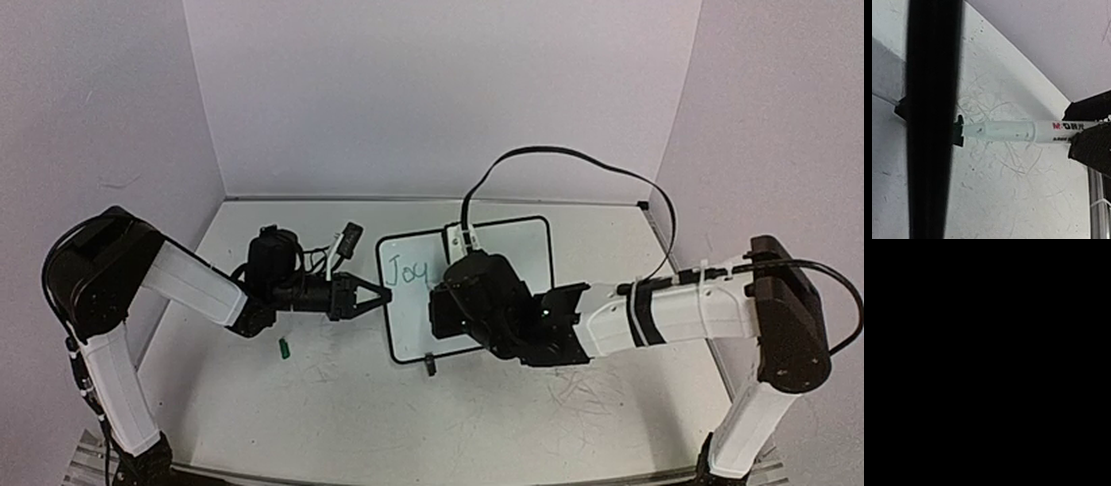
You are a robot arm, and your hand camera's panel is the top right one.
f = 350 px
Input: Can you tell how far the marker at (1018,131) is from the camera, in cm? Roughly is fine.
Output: about 14cm
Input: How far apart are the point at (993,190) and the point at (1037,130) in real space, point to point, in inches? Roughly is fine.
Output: about 9in
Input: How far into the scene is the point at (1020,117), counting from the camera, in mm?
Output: about 508mm
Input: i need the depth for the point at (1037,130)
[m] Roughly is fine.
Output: about 0.14m
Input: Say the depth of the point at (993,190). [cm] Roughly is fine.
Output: about 36cm
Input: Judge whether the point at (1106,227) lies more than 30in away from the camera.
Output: nope
